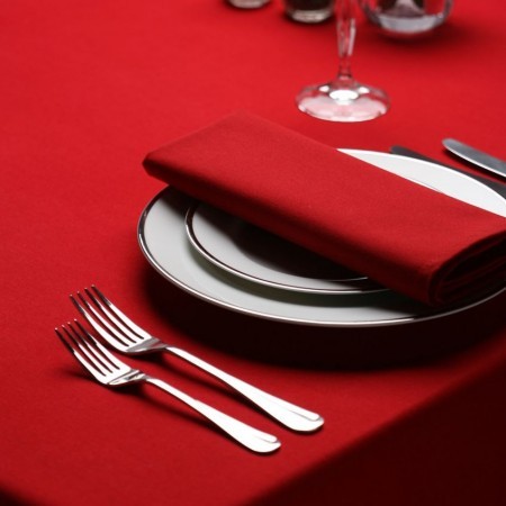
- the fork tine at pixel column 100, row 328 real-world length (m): 0.046
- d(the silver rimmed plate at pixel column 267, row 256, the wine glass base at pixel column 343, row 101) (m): 0.384
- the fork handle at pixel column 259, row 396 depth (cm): 96.1
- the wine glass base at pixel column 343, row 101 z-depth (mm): 1418
